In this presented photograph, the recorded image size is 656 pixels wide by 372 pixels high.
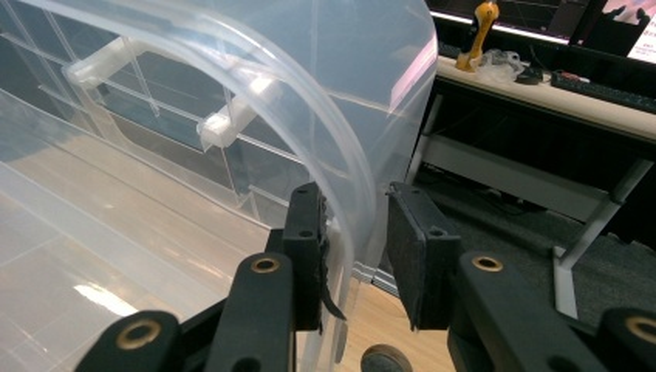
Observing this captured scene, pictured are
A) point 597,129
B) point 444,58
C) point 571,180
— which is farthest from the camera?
point 571,180

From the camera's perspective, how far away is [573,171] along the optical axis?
62.97 inches

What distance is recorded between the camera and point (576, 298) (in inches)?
52.11

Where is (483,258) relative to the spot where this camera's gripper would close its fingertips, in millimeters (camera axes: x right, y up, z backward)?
(24, -9, 41)

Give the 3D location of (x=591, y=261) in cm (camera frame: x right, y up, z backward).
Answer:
(121.4, -34.5, -153.2)

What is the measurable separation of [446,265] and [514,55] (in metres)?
1.13

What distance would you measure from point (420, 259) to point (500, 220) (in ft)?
5.98

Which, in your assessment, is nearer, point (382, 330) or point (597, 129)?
point (382, 330)

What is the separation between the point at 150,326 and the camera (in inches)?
2.19

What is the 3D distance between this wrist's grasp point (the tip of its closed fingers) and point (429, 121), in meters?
1.45

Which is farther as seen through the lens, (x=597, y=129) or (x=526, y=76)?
(x=526, y=76)

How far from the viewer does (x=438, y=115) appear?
1.52m

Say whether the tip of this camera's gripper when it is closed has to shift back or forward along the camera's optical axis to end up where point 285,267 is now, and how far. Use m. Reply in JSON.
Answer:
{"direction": "back", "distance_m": 0.043}

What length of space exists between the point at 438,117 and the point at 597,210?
0.72 meters

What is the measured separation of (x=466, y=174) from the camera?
1.50 m

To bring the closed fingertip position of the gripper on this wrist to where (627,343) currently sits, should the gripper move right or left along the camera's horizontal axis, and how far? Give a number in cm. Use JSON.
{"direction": "right", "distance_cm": 3.8}

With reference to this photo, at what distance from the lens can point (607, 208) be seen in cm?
125.8

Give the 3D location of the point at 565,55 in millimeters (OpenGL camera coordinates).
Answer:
(852, 468, -1194)

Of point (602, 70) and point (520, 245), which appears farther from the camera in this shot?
point (520, 245)

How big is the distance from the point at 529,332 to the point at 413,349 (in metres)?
0.31

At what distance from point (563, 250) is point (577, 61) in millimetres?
818

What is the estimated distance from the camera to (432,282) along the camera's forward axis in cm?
7.7

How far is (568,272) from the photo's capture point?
1400 millimetres

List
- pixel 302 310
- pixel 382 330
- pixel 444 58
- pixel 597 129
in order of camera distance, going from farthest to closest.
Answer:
pixel 444 58
pixel 597 129
pixel 382 330
pixel 302 310

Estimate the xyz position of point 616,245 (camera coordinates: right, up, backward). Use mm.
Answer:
(1436, -297, -1657)

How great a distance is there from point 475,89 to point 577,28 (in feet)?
1.80

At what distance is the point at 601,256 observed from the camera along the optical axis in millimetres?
1571
